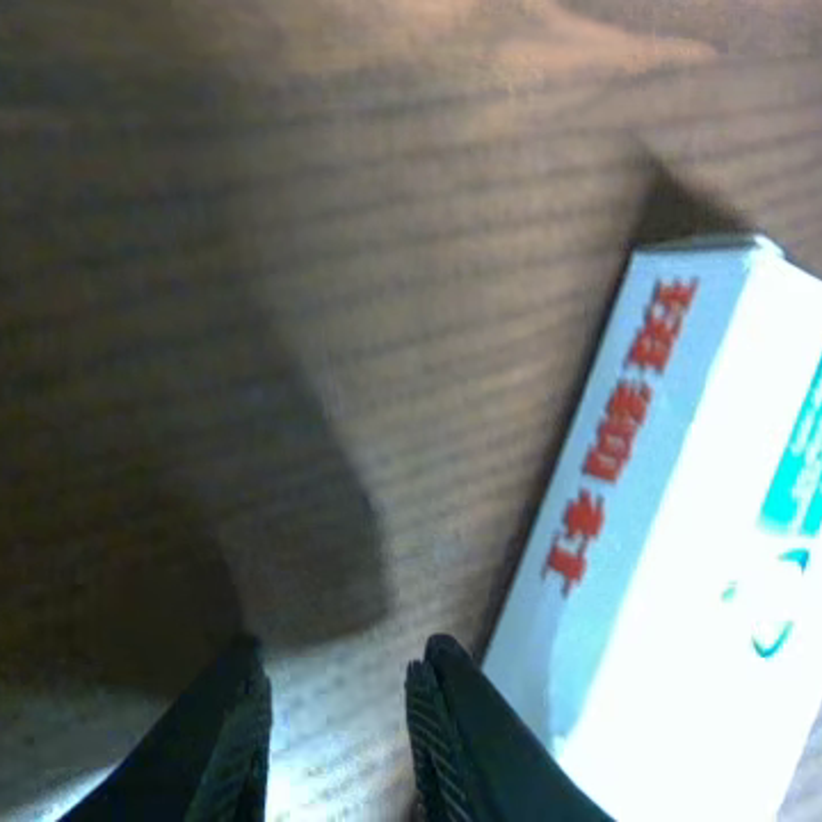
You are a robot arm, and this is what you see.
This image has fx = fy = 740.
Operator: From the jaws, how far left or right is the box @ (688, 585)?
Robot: Right 4.8 cm
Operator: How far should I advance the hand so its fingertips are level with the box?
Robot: 0.7 cm
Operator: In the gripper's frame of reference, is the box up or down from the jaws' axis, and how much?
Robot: Up 0.9 cm
